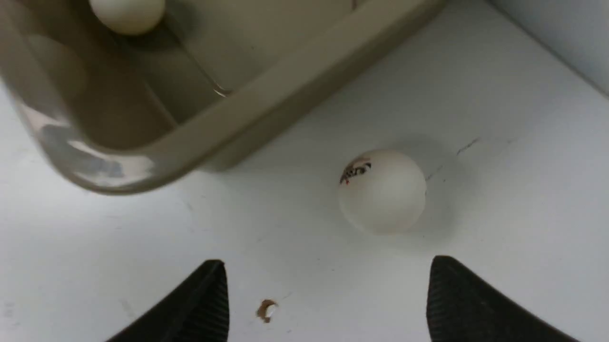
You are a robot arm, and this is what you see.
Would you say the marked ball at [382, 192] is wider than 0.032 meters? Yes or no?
yes

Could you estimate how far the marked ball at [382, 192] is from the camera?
The camera is 19 centimeters from the marked ball at [382, 192].

